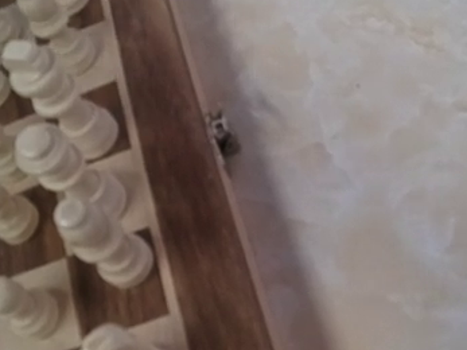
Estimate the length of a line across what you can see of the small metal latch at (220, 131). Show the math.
Physical span ~ 1.7 cm
Endpoints: (210, 113), (234, 154)
Span in the image = sqrt((234 - 210)**2 + (154 - 113)**2) = 48 px
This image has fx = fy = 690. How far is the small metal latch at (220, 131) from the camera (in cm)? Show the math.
Distance = focal length * physical span / span in the image = 690 * 1.7 / 48 = 24.4 cm
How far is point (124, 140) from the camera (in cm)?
23.2
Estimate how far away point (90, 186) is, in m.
0.20
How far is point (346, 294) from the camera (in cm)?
22.2
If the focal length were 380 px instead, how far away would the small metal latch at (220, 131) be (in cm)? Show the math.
Distance = focal length * physical span / span in the image = 380 * 1.7 / 48 = 13.5 cm
